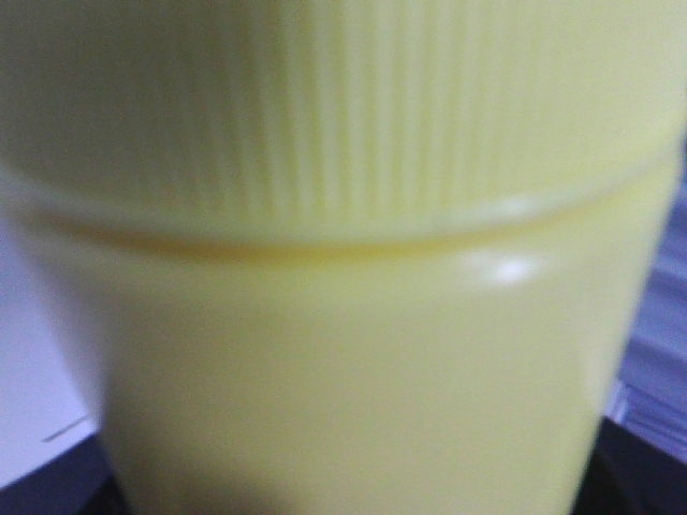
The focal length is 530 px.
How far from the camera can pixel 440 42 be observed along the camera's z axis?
0.281ft

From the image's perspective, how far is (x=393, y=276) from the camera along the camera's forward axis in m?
0.085

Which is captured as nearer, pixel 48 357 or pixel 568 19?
pixel 568 19

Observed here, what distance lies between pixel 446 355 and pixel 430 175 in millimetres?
32

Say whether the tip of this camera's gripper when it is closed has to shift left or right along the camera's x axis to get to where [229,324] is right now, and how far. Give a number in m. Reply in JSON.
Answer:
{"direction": "left", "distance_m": 0.020}

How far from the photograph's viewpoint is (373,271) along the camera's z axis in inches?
3.31

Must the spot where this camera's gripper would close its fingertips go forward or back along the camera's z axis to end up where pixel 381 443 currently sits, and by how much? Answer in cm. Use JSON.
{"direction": "back", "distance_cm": 3.8}

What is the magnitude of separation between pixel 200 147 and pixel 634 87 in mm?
63

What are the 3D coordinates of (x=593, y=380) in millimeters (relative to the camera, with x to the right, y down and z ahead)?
(45, 24, 95)

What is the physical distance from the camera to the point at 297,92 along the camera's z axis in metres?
0.083

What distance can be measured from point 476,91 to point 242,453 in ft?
0.223

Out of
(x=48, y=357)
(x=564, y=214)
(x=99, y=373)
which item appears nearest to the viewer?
(x=99, y=373)

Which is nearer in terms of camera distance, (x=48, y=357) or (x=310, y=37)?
(x=310, y=37)

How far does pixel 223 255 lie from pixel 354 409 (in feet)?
0.107

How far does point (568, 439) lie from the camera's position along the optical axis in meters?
0.081

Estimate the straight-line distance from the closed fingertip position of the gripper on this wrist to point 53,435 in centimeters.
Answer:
24.7

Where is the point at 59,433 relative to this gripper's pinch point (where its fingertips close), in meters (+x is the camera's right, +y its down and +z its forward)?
(-0.158, 0.072, 0.178)

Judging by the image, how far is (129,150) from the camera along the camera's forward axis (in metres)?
0.085

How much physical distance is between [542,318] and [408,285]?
0.026 metres

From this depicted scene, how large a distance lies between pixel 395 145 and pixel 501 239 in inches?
0.94

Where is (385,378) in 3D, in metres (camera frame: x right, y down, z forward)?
(0.007, 0.019, 0.076)

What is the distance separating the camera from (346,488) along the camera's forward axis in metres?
0.077

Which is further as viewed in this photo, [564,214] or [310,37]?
[564,214]

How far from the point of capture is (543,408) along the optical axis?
81 millimetres

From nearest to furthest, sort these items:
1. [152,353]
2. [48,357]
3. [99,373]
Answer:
1. [99,373]
2. [152,353]
3. [48,357]

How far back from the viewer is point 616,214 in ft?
0.360

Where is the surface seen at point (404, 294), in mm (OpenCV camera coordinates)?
(10, 8, 82)
